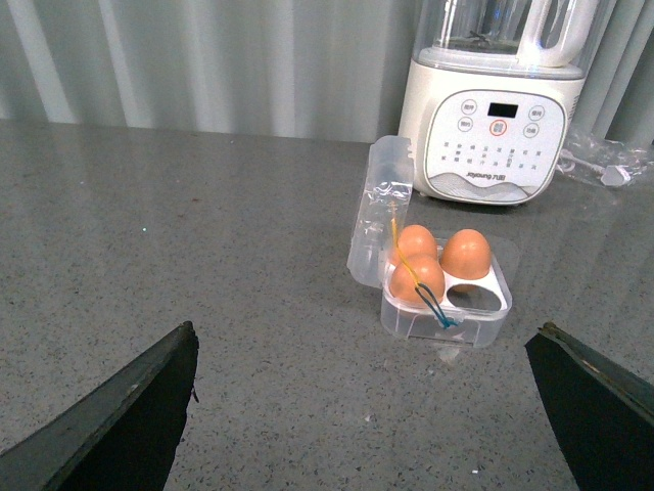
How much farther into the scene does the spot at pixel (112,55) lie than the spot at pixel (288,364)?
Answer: 41.0 centimetres
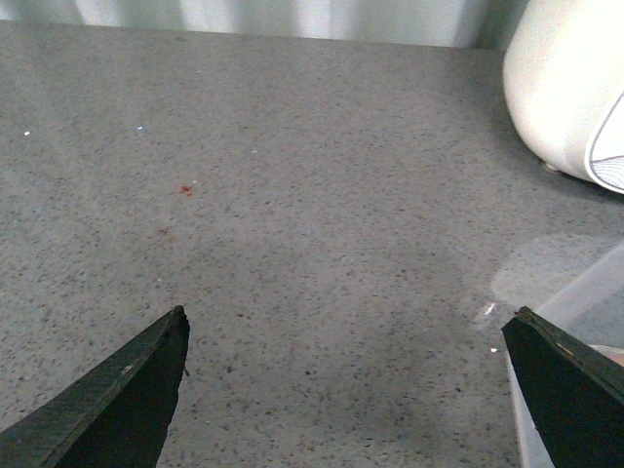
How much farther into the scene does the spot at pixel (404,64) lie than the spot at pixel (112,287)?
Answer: 20.0 centimetres
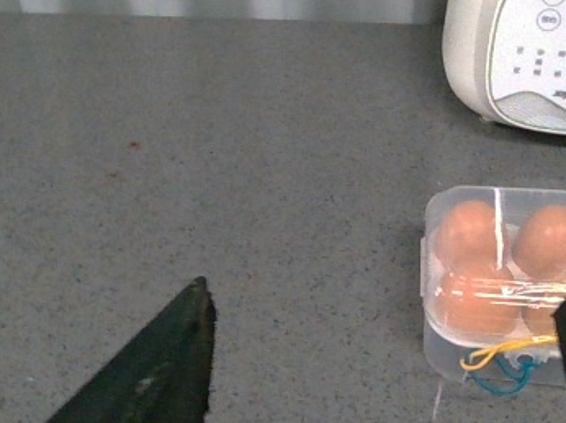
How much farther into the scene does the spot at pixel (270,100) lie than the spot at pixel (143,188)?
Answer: 11.0 centimetres
